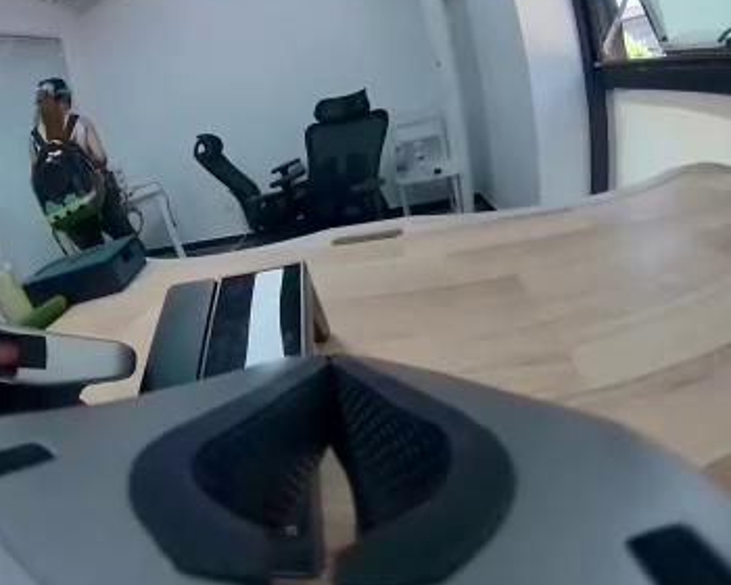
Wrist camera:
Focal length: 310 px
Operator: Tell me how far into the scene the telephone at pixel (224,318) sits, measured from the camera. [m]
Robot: 0.21 metres
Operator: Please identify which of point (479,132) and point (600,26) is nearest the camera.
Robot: Point (600,26)
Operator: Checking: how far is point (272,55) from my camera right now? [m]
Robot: 1.73 metres
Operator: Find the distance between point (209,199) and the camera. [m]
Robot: 2.38 metres
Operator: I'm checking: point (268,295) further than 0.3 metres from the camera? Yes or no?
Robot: No
